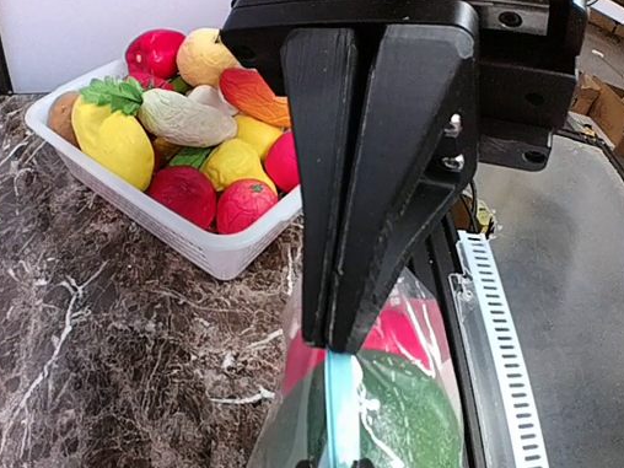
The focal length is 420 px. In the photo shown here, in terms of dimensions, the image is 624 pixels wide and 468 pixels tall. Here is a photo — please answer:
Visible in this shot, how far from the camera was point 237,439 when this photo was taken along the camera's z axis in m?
0.306

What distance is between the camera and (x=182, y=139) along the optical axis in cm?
41.7

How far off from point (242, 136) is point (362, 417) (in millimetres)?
411

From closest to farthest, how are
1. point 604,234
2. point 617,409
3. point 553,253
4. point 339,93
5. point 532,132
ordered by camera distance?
point 339,93 < point 532,132 < point 617,409 < point 553,253 < point 604,234

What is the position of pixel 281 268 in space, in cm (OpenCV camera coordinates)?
(-3.1, 3.5, 43.0)

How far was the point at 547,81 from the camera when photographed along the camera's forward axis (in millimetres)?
96

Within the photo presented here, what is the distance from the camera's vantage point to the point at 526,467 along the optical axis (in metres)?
0.305

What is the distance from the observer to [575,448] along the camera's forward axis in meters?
0.318

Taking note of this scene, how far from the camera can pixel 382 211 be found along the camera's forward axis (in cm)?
9.1

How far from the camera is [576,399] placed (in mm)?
356

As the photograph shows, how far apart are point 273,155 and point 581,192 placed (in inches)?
20.94

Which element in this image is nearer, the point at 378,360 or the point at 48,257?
the point at 378,360

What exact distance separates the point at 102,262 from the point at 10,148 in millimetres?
303

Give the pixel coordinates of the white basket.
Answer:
(189, 240)

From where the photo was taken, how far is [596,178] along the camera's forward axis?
667 millimetres

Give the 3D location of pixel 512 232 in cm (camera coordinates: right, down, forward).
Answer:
(26.7, -0.4, 51.8)

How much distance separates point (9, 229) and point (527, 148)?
520 mm

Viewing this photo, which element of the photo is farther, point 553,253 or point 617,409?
point 553,253
